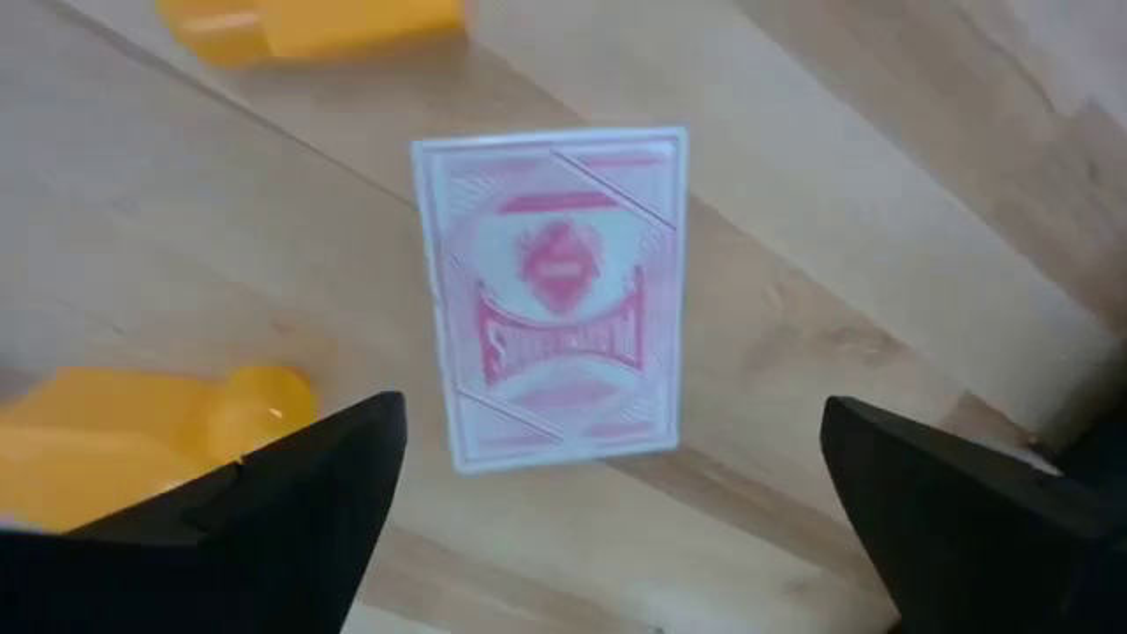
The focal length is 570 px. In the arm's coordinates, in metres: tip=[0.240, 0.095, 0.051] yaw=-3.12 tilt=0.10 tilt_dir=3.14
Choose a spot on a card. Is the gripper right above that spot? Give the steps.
Card: pixel (550, 294)
Spot straight below the gripper: (587, 329)
Offset right in the picture ≈ -0.010 m
Offset up in the picture ≈ 0.010 m
Picture right, in the arm's axes = (cos(yaw), sin(yaw)) = (cos(-3.12), sin(-3.12)) = (-1.000, -0.022)
Picture up, in the arm's axes = (-sin(yaw), cos(yaw)) = (0.022, -1.000)
Move = offset right × picture right + offset up × picture up = -0.010 × (-1.000, -0.022) + 0.010 × (0.022, -1.000) = (0.010, -0.010) m
New position = tip + move = (0.240, 0.095) + (0.010, -0.010) = (0.250, 0.085) m
Length of the move = √(0.010² + (-0.010)²) = 0.014 m
Lined up (within 0.02 m)? 0.014 < 0.02, so yes
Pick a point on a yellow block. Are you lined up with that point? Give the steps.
Yellow block: pixel (150, 439)
Spot straight below the gripper: (587, 329)
Offset right in the picture ≈ -0.107 m
Offset up in the picture ≈ -0.019 m
Picture right, in the arm's axes = (cos(yaw), sin(yaw)) = (cos(-3.12), sin(-3.12)) = (-1.000, -0.022)
Picture up, in the arm's axes = (-sin(yaw), cos(yaw)) = (0.022, -1.000)
Move = offset right × picture right + offset up × picture up = -0.107 × (-1.000, -0.022) + (-0.019) × (0.022, -1.000) = (0.107, 0.021) m
New position = tip + move = (0.240, 0.095) + (0.107, 0.021) = (0.347, 0.116) m
Length of the move = √(0.107² + 0.021²) = 0.109 m
Lined up (within 0.02 m)? 0.109 ≥ 0.02, so no
